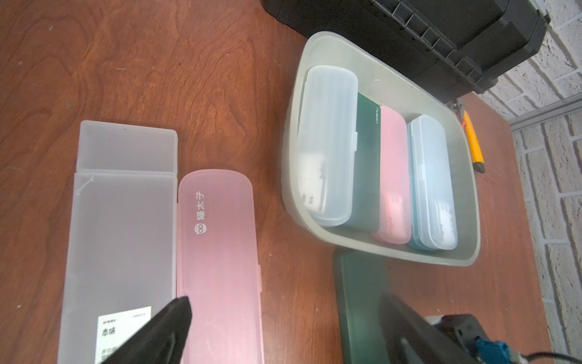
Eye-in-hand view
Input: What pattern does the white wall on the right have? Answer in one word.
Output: Brick
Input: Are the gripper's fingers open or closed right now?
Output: The gripper is open, with a wide gap between its two fingers.
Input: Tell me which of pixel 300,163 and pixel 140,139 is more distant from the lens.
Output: Of pixel 300,163 and pixel 140,139, the camera is farther from pixel 300,163.
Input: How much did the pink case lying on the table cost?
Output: Can't tell from a photo.
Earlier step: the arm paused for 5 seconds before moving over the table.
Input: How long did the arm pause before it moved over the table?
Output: It paused for 5 seconds.
